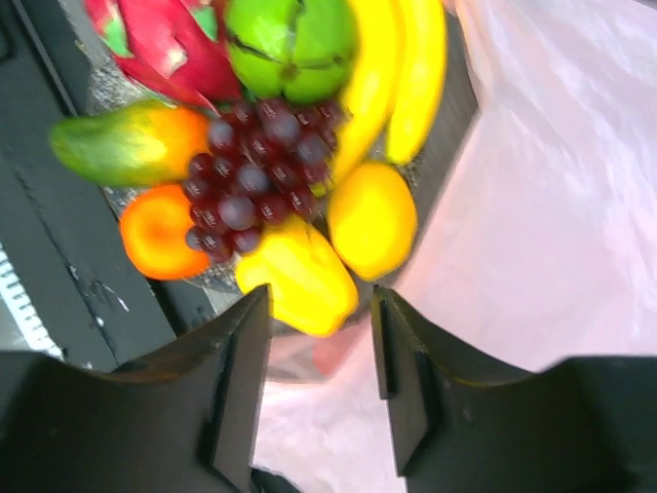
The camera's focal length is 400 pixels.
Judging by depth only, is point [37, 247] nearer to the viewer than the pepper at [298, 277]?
No.
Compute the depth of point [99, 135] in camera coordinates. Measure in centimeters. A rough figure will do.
Approximately 28cm.
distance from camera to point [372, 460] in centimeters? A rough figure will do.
Approximately 24cm.
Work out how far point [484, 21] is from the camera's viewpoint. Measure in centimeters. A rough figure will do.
Approximately 24cm.
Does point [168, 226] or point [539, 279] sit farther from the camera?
Point [168, 226].
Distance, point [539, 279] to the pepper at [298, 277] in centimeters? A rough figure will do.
Approximately 15cm.
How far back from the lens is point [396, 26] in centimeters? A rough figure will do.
Approximately 26cm.
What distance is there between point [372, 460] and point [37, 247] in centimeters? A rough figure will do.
Approximately 33cm.
